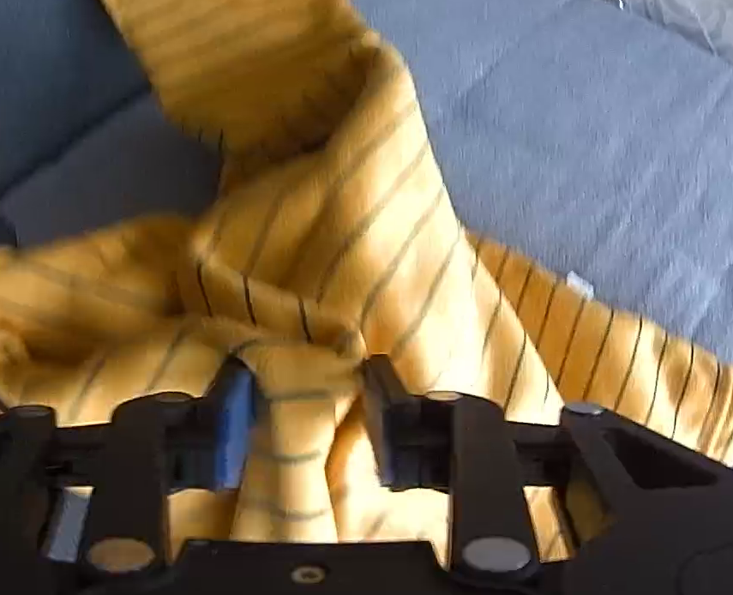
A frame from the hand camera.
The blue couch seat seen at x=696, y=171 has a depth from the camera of 33.9 cm.
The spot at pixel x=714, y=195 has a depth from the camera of 32.8 cm.
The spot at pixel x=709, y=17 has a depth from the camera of 39.6 cm.
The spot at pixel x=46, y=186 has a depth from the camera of 37.0 cm.
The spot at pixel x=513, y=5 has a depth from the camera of 42.9 cm.
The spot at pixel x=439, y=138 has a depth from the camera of 36.4 cm.
